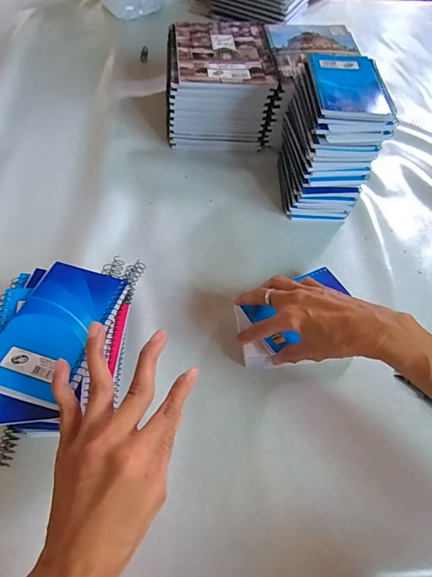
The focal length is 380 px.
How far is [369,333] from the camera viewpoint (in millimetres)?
319

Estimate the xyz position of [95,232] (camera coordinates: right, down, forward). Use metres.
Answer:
(-0.166, -0.077, 0.522)

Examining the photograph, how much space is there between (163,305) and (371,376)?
0.26 m

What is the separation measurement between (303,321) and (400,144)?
53.5cm

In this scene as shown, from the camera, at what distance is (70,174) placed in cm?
59.1

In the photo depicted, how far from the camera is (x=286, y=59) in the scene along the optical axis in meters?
0.61

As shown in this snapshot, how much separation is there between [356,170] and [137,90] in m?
0.47

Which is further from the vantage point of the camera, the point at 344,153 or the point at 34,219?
the point at 34,219

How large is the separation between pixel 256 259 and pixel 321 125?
184mm

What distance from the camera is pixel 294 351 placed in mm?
384

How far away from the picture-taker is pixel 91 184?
0.57 meters

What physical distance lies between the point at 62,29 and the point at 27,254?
0.67 metres

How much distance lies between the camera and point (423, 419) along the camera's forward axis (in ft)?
1.33

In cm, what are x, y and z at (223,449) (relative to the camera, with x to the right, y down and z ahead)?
(0.7, 16.0, 37.7)

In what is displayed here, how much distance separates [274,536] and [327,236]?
1.263 feet

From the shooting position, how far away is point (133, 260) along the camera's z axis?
49.8cm

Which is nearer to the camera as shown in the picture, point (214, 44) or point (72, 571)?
point (72, 571)

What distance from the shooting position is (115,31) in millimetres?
877

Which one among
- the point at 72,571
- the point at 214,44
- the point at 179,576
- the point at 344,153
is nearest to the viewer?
the point at 72,571

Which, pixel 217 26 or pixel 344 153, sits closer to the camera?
pixel 344 153

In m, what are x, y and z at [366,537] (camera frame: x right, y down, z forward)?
(0.137, 0.227, 0.344)

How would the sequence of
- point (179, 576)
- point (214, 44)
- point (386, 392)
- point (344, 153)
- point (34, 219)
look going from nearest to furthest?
point (179, 576) → point (386, 392) → point (344, 153) → point (34, 219) → point (214, 44)

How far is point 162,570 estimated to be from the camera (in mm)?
318
